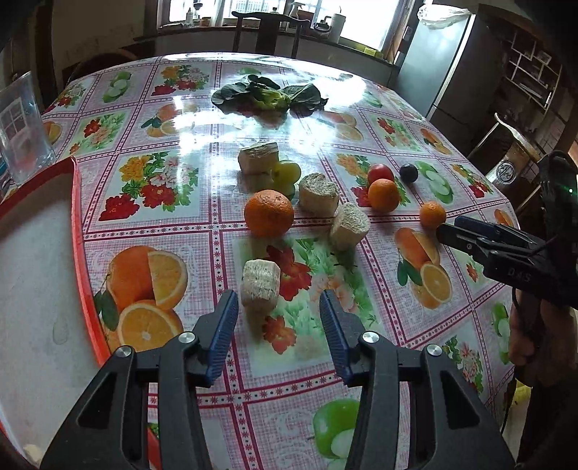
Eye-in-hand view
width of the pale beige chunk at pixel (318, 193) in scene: 3.2 centimeters
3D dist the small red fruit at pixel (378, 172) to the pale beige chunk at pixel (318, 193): 9.6 centimeters
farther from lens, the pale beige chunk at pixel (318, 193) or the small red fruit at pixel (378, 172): the small red fruit
